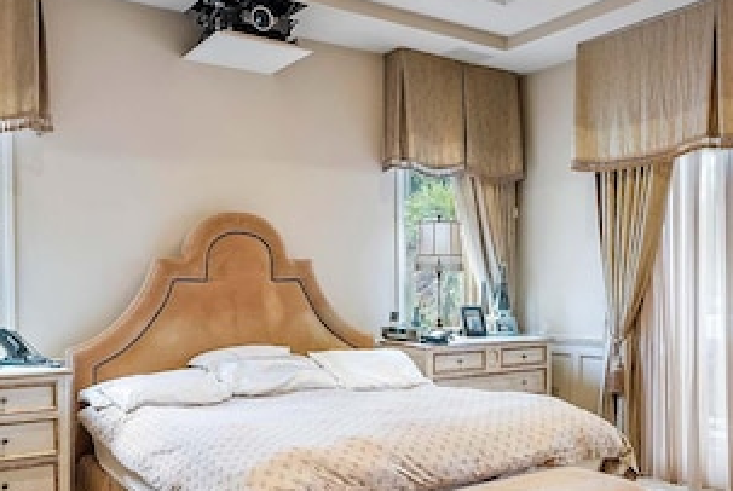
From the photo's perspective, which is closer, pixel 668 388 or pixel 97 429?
pixel 97 429

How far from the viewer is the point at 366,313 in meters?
4.95

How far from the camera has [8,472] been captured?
322 centimetres

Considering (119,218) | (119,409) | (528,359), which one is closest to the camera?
(119,409)

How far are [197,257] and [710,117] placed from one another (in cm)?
295

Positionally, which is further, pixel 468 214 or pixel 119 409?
pixel 468 214

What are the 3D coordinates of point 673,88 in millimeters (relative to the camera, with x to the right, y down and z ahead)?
(1772, -899, 4415)

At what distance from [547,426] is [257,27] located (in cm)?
246

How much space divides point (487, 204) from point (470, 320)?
0.87m

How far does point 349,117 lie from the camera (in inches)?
195

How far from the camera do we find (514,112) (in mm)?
5543

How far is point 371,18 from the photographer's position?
439cm

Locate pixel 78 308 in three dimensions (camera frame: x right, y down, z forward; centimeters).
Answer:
(-151, 33, 397)

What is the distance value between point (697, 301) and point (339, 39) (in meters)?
2.70

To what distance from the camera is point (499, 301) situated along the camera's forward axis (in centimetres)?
535

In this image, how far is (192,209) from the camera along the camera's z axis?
171 inches

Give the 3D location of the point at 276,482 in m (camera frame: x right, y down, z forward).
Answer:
(-0.28, 0.74, 2.34)

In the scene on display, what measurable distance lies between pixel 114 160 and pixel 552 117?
9.85 feet

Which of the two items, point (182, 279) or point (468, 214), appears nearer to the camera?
point (182, 279)

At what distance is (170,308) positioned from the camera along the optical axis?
13.4ft

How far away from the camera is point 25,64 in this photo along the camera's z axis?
3.71 metres

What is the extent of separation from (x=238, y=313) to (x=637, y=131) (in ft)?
8.61

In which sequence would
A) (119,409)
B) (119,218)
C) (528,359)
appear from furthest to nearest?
(528,359)
(119,218)
(119,409)
